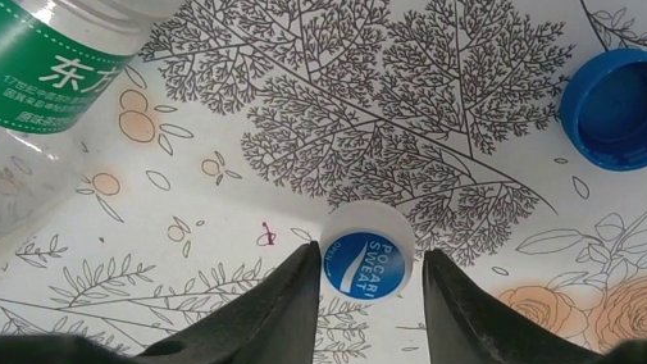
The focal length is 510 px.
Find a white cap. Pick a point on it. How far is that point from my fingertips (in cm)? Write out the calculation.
Where the fingertips would meet: pixel (370, 257), depth ≈ 14.9 cm
White cap: pixel (367, 264), depth ≈ 14.1 cm
Forward = object depth − fingertip depth = 14.1 − 14.9 = -0.8 cm
Right of the fingertips ≈ -0.1 cm
Down from the fingertips ≈ 0.1 cm
Straight-line distance = √(forward² + right² + down²) = √((-0.8)² + (-0.1)² + 0.1²) = 0.8 cm
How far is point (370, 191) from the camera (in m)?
0.157
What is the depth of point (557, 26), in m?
0.133
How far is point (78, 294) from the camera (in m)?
0.181
